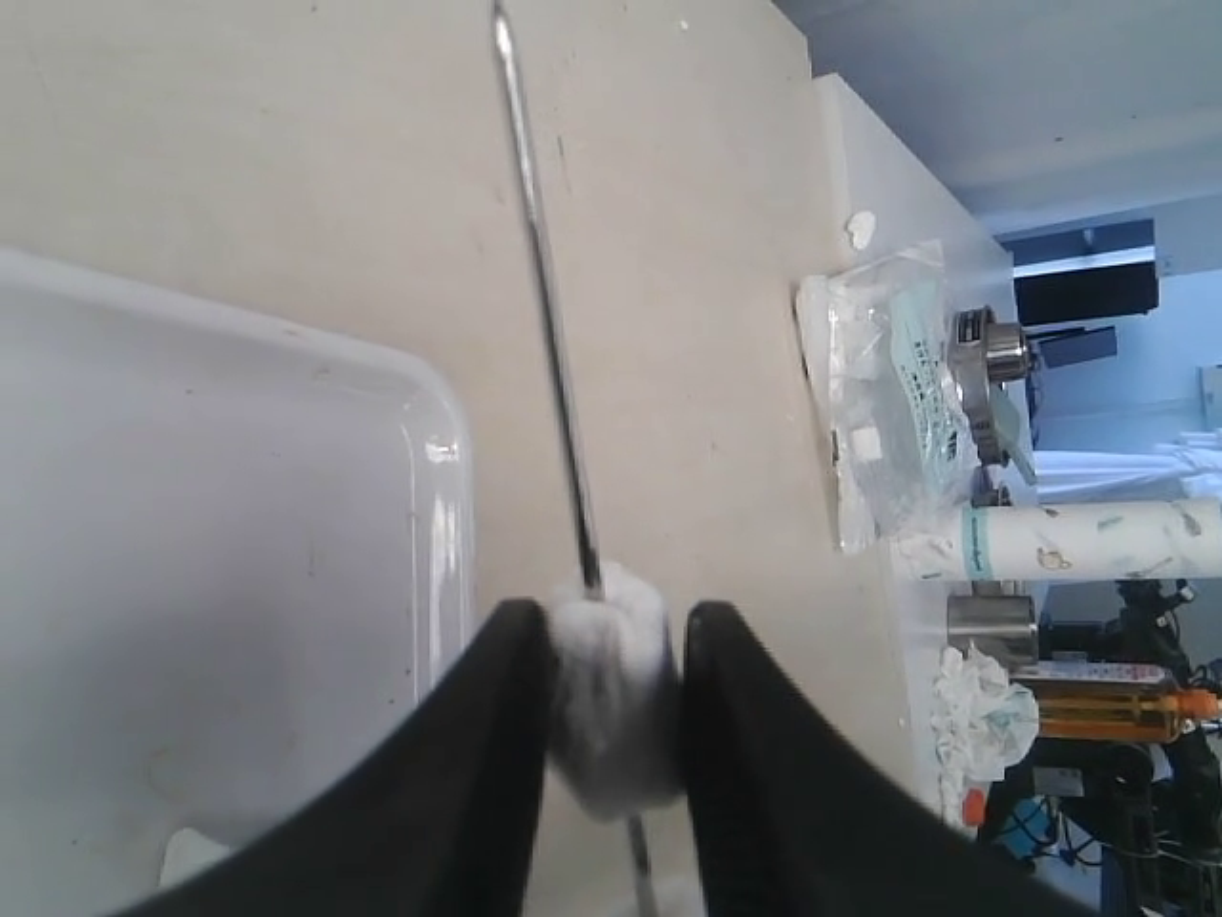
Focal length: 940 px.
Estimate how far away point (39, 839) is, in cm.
17.8
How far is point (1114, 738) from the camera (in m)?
1.161
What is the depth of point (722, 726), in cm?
9.1
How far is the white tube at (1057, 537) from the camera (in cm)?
78.5
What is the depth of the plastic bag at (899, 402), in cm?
75.5
